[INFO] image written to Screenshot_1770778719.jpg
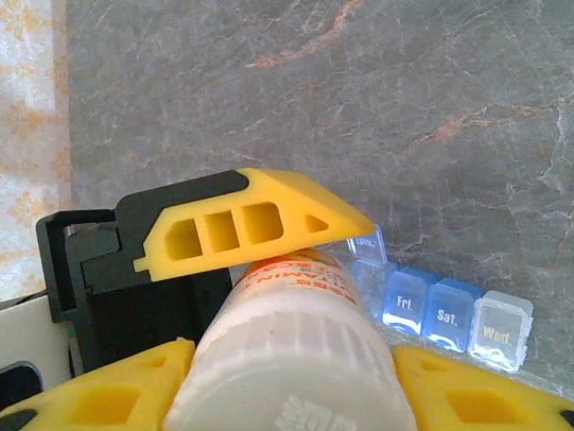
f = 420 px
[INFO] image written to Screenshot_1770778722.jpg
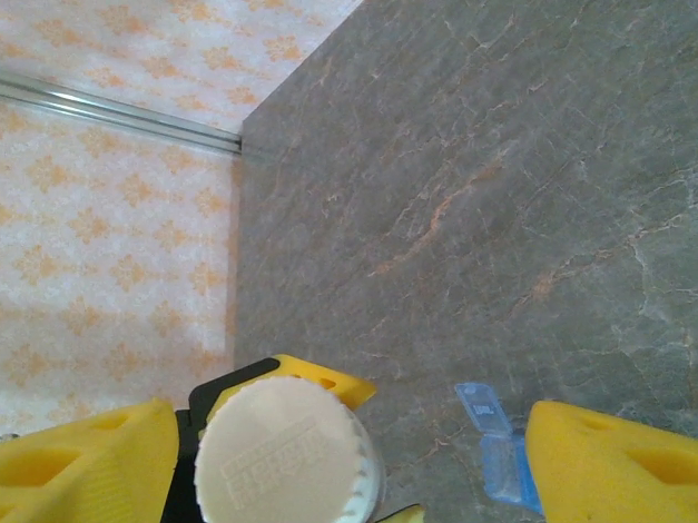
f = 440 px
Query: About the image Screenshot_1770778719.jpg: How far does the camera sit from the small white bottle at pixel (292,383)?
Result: Maybe 0.064 metres.
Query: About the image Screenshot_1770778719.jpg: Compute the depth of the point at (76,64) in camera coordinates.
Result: Depth: 0.561 metres.
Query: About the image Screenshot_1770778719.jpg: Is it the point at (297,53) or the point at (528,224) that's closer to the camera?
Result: the point at (528,224)
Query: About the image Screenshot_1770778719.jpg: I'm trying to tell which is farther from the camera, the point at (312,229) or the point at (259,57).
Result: The point at (259,57) is further.
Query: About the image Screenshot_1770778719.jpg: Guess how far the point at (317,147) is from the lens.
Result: Roughly 0.325 metres from the viewpoint.
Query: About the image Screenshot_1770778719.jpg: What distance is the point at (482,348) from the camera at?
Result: 0.243 metres or so.
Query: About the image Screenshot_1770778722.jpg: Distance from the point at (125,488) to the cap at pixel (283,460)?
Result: I get 0.037 metres.
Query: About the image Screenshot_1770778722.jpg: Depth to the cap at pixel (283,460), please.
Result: I'd estimate 0.102 metres.
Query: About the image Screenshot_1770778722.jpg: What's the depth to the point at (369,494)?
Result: 0.102 metres or so.
